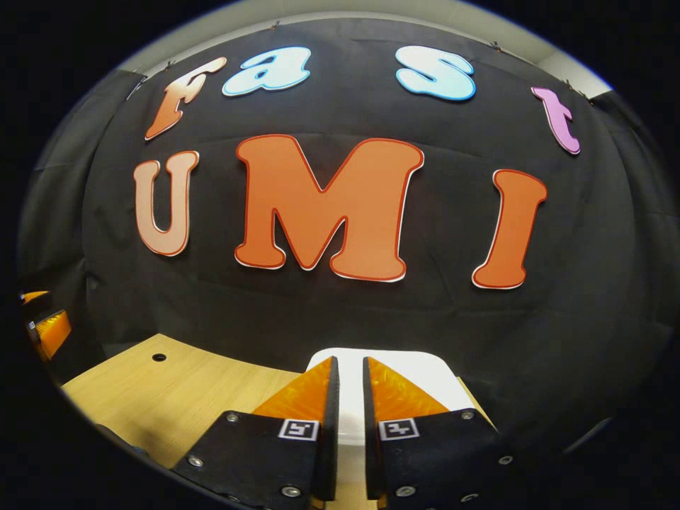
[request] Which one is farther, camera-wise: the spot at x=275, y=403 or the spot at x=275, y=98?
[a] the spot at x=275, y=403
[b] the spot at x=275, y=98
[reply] b
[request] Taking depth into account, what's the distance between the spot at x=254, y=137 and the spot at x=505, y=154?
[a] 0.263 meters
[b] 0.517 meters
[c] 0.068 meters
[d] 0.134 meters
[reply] b
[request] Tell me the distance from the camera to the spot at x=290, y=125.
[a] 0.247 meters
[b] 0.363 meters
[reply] b
